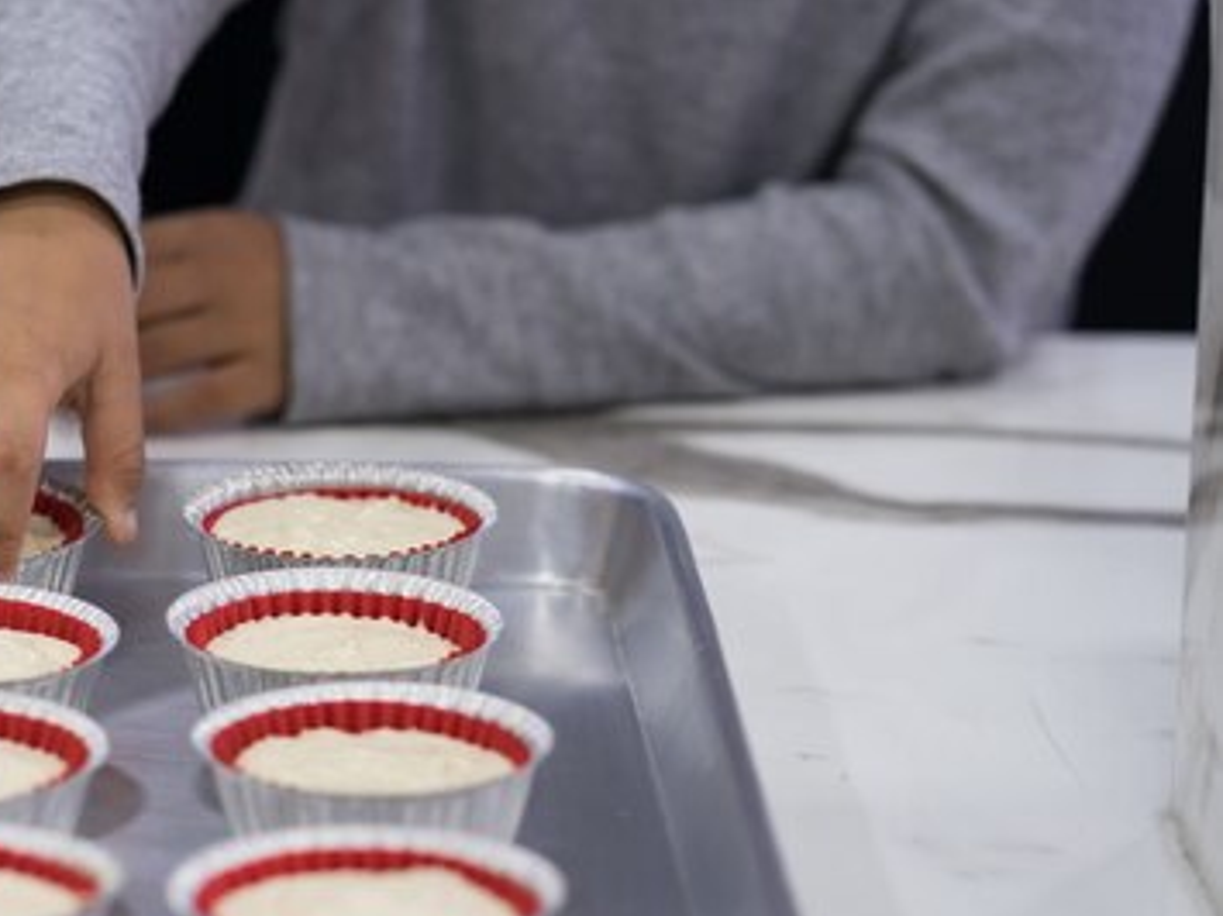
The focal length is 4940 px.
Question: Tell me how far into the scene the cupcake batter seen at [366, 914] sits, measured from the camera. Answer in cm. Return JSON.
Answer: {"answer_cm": 92.0}

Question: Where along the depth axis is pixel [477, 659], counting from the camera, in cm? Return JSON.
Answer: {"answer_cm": 105.5}

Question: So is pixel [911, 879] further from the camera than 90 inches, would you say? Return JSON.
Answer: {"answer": false}

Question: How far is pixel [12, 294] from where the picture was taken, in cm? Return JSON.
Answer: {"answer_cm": 110.4}

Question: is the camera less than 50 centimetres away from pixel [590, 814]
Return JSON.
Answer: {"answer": false}

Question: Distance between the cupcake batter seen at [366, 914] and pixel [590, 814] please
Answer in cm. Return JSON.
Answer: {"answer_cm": 9.8}

